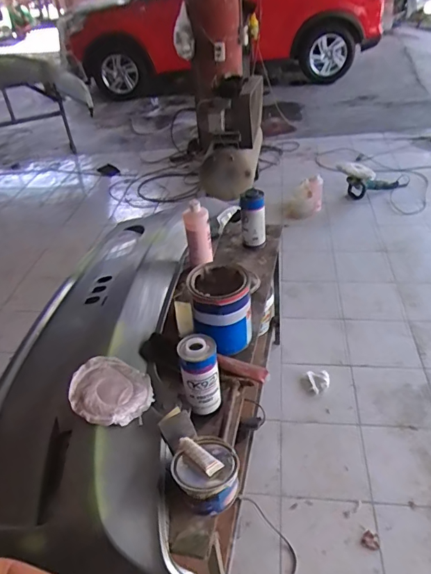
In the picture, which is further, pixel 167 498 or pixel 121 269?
pixel 121 269

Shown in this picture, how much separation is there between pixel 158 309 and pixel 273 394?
75.1 cm

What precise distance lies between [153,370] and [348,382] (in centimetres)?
101.1

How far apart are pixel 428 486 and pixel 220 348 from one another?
89.4cm

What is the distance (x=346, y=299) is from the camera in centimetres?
224.9

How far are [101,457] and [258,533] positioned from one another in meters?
0.75

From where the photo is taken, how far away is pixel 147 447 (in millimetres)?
945

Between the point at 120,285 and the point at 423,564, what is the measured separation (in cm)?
119.9

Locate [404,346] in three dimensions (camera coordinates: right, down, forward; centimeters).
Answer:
(81.6, 25.6, 193.1)

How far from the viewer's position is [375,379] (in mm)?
1819

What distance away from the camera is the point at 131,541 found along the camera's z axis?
2.735ft

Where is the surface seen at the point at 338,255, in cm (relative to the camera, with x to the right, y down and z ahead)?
(68.6, -17.7, 250.7)

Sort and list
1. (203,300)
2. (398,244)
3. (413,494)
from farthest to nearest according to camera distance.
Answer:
(398,244), (413,494), (203,300)

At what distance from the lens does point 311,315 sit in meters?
2.17

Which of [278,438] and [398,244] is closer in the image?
[278,438]

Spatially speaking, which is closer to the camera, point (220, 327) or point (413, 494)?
point (220, 327)

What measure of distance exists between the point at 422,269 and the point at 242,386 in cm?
160.3

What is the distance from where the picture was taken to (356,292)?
226.2cm

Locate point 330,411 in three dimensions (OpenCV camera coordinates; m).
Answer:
(0.441, 0.475, 1.718)

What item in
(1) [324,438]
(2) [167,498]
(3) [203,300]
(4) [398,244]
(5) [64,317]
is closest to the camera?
(2) [167,498]

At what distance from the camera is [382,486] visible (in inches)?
58.60

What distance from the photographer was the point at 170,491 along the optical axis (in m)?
0.90

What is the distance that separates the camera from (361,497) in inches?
57.78
